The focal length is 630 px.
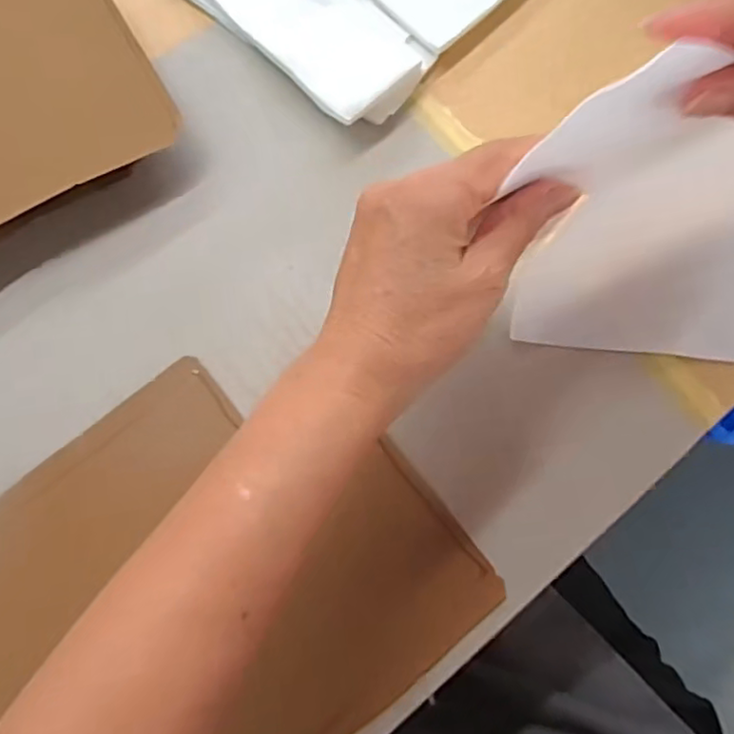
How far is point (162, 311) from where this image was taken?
1.153 feet

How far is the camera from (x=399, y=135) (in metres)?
0.36

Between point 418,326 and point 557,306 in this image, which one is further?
point 557,306

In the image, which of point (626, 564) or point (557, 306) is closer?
point (557, 306)

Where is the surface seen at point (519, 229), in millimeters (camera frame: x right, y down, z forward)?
(63, -58, 258)

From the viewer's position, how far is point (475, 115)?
367 mm

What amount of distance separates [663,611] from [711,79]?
1.11 meters

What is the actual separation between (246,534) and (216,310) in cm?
16.9

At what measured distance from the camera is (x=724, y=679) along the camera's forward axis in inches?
42.62

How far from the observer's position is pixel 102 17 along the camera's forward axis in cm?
33.8

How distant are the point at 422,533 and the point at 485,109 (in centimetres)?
24.4

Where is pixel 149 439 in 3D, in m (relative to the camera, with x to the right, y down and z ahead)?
(-0.111, 0.036, 0.330)

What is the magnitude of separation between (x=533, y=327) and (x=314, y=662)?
201 millimetres

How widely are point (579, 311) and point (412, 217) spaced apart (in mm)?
153

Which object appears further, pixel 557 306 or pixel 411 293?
pixel 557 306

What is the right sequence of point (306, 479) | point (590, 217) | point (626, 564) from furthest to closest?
point (626, 564) → point (590, 217) → point (306, 479)

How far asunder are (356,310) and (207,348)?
0.434ft

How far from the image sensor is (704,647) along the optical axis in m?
1.10

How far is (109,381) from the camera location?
1.142 feet

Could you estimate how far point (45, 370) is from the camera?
348 millimetres

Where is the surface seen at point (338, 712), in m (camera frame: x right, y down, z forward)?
(-0.013, 0.159, 0.313)

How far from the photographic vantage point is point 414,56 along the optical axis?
360mm

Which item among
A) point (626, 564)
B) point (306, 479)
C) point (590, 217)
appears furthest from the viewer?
point (626, 564)
